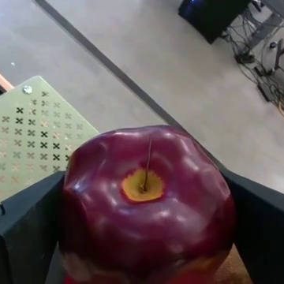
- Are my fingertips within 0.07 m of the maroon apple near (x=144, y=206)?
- Yes
